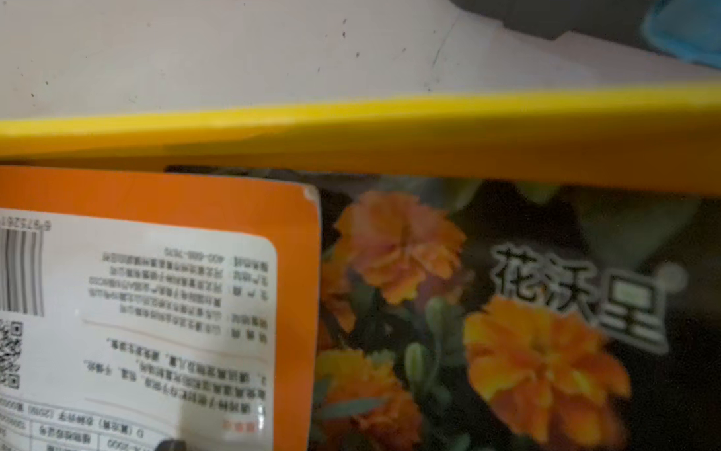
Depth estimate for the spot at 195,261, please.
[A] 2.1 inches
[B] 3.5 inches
[B]

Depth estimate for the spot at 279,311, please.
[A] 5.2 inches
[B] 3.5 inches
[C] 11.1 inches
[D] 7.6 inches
[B]

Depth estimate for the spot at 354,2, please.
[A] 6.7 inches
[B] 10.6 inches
[A]

